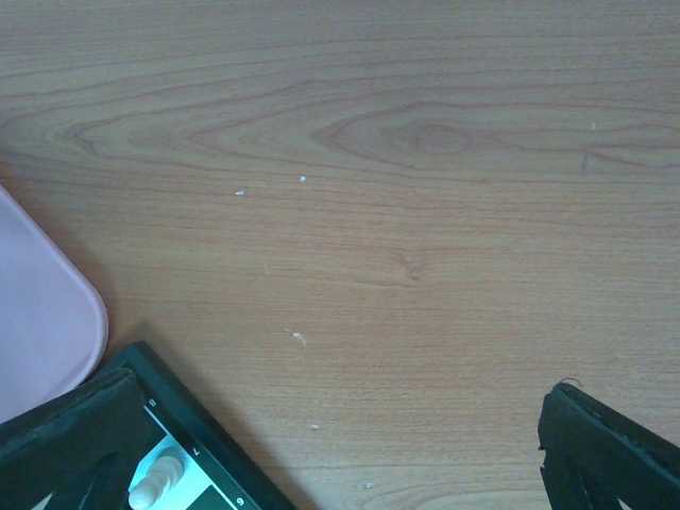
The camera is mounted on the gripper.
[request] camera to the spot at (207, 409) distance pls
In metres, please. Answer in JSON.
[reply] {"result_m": 0.217}
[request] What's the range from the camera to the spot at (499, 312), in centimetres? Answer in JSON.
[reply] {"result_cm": 21.7}
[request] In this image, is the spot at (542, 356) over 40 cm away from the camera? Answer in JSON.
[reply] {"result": false}
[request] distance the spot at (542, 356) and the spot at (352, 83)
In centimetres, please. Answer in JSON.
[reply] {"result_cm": 17.9}
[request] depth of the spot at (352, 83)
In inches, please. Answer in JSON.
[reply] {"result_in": 9.2}
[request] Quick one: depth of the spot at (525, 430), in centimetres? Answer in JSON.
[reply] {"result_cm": 20.9}
